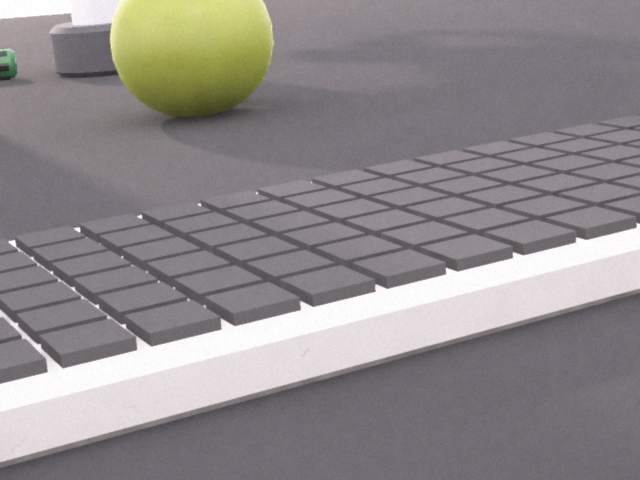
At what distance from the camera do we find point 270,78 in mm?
784

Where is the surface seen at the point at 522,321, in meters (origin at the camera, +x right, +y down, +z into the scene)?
(0.047, 0.019, 0.296)

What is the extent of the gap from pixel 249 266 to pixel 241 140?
275 mm

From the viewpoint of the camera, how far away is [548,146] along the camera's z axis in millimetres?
415

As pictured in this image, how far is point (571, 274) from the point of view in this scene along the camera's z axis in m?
0.300

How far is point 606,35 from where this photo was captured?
0.844 metres

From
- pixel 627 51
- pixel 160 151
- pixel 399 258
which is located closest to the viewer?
pixel 399 258

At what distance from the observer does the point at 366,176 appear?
1.295ft

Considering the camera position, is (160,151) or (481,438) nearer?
(481,438)

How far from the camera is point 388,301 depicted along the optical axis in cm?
28.0

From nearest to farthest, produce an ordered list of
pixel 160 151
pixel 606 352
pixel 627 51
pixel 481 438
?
pixel 481 438 → pixel 606 352 → pixel 160 151 → pixel 627 51

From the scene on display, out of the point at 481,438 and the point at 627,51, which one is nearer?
the point at 481,438

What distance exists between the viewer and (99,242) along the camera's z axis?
35.5cm

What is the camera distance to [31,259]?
33.2 centimetres

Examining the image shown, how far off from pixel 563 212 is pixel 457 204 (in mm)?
31

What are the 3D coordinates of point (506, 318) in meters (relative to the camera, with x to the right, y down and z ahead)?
(0.043, 0.018, 0.293)

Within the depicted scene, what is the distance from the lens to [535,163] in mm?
391

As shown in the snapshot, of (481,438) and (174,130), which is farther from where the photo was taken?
(174,130)

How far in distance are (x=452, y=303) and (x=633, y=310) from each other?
0.047 m

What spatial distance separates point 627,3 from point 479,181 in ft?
2.386

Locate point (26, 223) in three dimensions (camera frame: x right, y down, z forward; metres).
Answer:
(-0.104, -0.006, 0.451)

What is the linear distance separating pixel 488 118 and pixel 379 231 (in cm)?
25.9

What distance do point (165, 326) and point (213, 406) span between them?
20 mm
